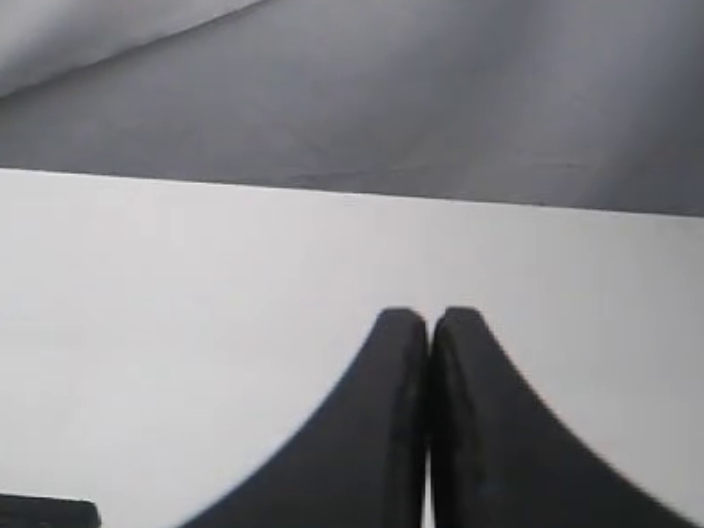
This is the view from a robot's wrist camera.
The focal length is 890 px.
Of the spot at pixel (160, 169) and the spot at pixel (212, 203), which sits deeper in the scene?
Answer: the spot at pixel (160, 169)
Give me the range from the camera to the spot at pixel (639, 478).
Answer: approx. 43.7 centimetres
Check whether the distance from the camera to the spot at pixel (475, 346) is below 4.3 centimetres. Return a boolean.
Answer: false
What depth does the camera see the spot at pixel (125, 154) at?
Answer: approx. 99.6 centimetres
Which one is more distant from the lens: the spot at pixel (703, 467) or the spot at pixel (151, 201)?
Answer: the spot at pixel (151, 201)
